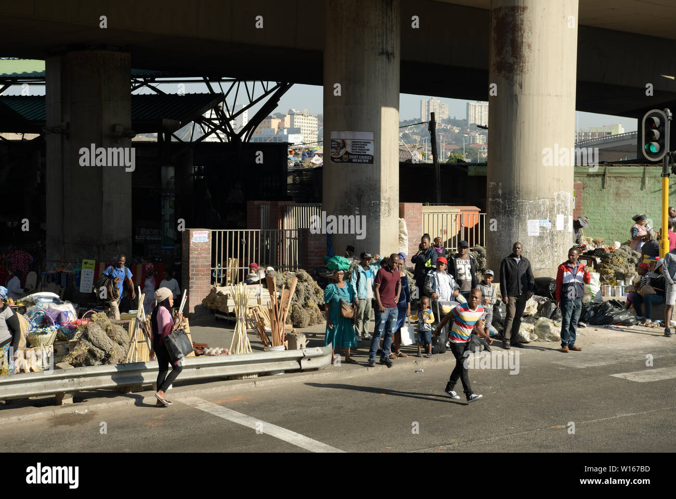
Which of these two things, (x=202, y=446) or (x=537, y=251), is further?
(x=537, y=251)

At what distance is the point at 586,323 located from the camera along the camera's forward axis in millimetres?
16703

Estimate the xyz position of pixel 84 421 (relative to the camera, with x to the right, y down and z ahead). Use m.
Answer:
(-3.14, 2.13, 9.45)

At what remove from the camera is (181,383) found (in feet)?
36.8

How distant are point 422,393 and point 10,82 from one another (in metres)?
27.6

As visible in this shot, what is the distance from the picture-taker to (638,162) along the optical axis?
37312 mm

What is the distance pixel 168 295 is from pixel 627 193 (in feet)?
81.9

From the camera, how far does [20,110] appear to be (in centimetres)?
3228

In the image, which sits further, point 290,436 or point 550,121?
point 550,121

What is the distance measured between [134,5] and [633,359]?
14.9 meters

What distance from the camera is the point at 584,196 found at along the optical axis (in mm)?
31016

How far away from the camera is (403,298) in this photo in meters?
13.3

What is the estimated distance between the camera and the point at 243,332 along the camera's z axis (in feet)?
40.3

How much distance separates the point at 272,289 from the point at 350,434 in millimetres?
4825

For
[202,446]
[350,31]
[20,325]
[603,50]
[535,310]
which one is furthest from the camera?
[603,50]

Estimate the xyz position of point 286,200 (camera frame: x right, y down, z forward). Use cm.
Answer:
(-245, -236, 3653)

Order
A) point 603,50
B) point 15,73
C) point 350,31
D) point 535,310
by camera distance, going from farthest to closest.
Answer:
point 15,73, point 603,50, point 350,31, point 535,310

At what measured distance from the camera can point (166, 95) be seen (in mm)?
32094

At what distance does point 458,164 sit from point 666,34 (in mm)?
14668

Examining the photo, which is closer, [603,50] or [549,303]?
[549,303]

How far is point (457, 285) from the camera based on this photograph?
551 inches

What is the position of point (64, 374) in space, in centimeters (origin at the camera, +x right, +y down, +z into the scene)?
(-354, 161, 987)

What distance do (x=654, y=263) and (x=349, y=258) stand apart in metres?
7.43
